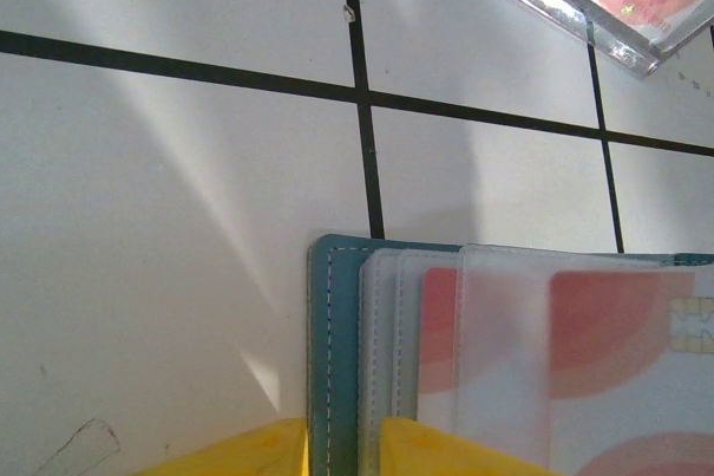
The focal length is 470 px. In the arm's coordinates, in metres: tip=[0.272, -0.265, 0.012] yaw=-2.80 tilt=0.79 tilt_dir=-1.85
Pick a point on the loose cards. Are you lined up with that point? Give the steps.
Loose cards: pixel (631, 13)
Where the gripper would land if lowered straight down: (341, 439)
Offset right in the picture ≈ 0.106 m
Offset up in the picture ≈ 0.129 m
Picture right, in the arm's axes = (cos(yaw), sin(yaw)) = (cos(-2.80), sin(-2.80)) = (-0.942, -0.335)
Picture up, in the arm's axes = (-sin(yaw), cos(yaw)) = (0.335, -0.942)
Move = offset right * picture right + offset up * picture up = 0.106 * (-0.942, -0.335) + 0.129 * (0.335, -0.942) = (-0.057, -0.157) m
New position = tip + move = (0.272, -0.265) + (-0.057, -0.157) = (0.215, -0.422) m
Distance to move = sqrt((-0.057)^2 + (-0.157)^2) = 0.167 m
Lined up (within 0.02 m)? 0.167 >= 0.02, so no
